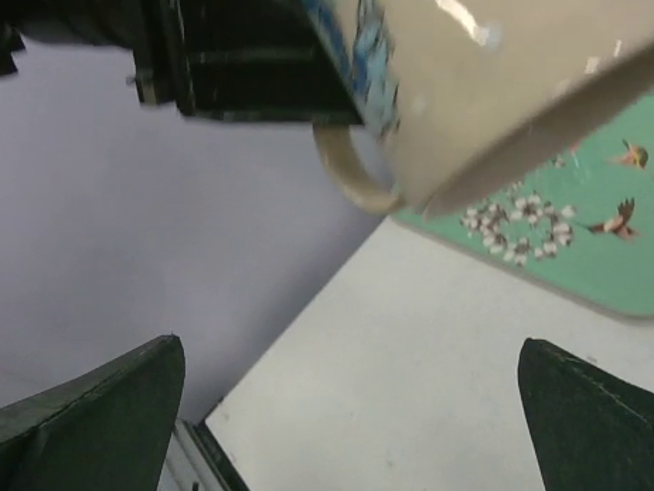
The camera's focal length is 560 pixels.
Question: What's the camera depth reading for the point at (286, 292)?
Answer: ~33.1 in

Question: In this image, which is closer: the point at (364, 389) or the point at (299, 6)?
Answer: The point at (299, 6)

Question: How far is the point at (145, 143) away from the point at (194, 261)?
Answer: ~6.5 in

Question: Estimate depth: the point at (26, 362).
Answer: ~26.8 in

Question: How far is the point at (445, 331) from where the picture was taken?
Answer: ~25.3 in

Question: What's the range from the camera to the point at (145, 143)?
Answer: ~26.6 in

